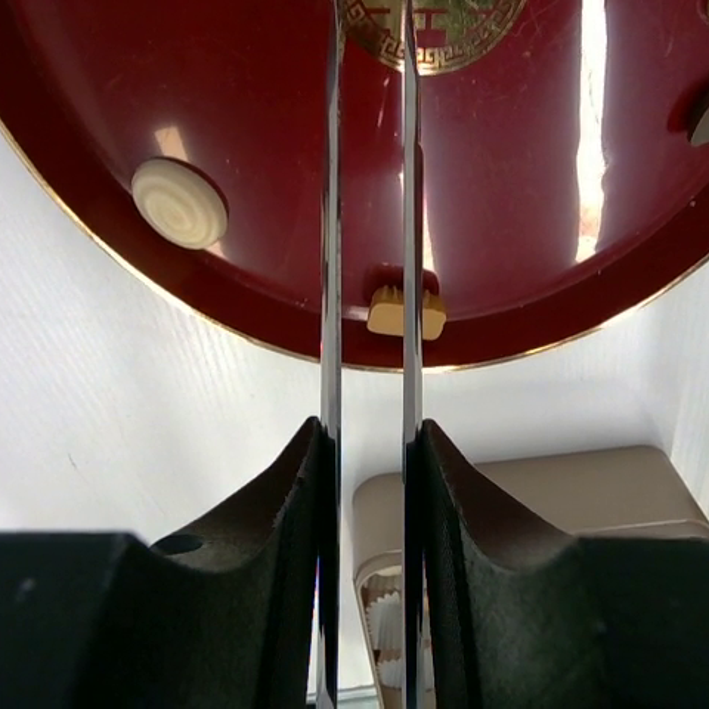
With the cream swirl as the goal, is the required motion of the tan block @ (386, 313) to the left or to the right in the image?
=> left
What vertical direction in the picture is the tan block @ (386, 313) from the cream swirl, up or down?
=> down
